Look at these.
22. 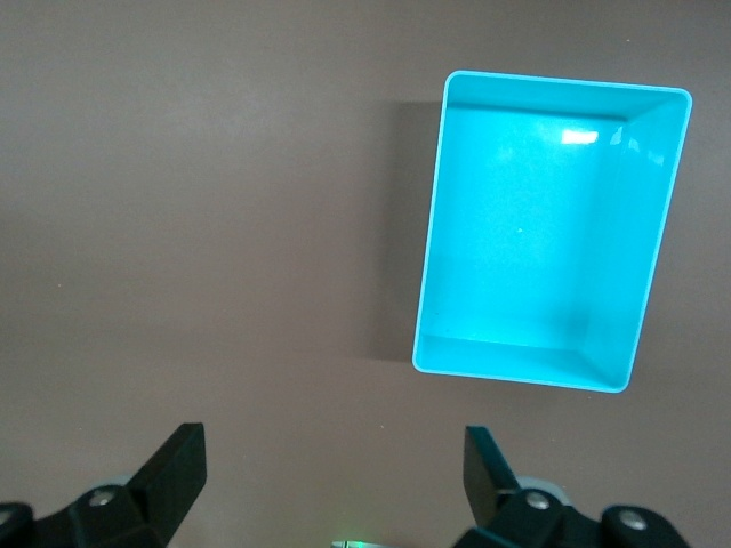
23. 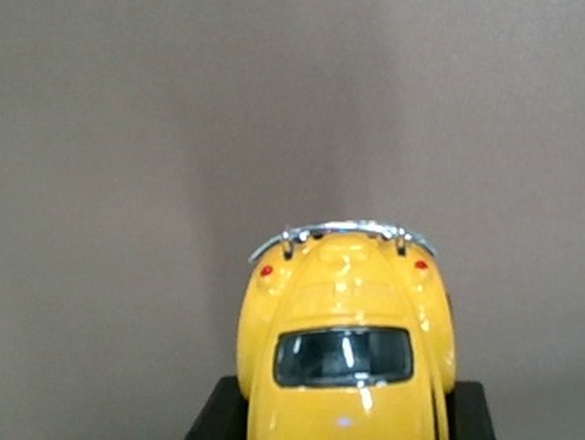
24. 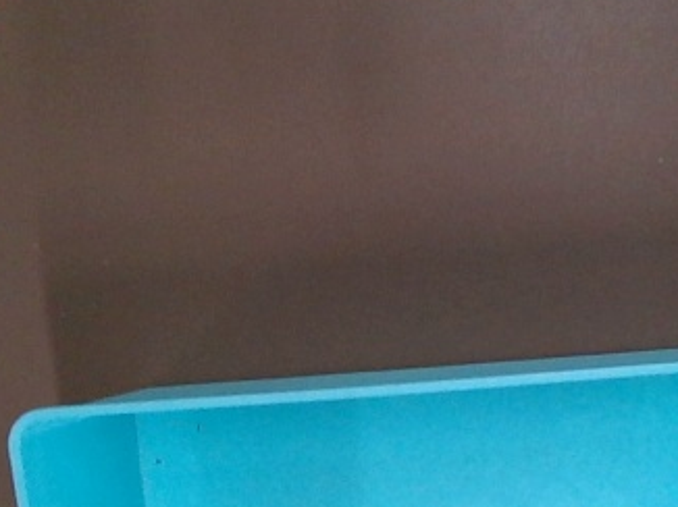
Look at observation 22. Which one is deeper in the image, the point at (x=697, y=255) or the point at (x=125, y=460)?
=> The point at (x=125, y=460)
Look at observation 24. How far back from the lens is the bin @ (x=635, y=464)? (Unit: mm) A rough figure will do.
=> 382 mm
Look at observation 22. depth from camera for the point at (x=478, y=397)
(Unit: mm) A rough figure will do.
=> 608 mm
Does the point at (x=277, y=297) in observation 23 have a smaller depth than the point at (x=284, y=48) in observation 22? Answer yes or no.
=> Yes
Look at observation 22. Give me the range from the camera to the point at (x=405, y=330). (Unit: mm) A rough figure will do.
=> 596 mm
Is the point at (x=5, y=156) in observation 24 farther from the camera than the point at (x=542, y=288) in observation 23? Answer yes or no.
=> Yes
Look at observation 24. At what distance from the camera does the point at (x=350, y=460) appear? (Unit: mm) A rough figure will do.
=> 401 mm
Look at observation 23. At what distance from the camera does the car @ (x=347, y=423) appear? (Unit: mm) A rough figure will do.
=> 127 mm
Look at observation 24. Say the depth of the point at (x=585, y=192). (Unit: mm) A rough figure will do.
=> 385 mm
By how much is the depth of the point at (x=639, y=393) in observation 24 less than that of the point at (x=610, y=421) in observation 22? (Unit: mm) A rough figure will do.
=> 220 mm
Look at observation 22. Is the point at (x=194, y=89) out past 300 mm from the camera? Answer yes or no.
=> Yes
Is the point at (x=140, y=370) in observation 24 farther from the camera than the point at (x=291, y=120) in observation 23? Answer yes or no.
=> Yes
